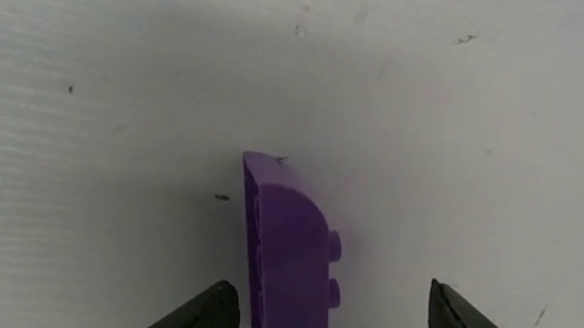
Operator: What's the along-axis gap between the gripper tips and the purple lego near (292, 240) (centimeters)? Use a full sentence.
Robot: Along where the gripper points, the separation between its tips and the purple lego near (292, 240) is 1.6 centimetres.
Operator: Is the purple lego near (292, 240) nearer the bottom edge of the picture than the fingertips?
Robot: No.
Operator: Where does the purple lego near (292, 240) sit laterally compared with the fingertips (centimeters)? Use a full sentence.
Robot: The TCP must translate sideways to align with the purple lego near (292, 240), by 1.1 centimetres left.
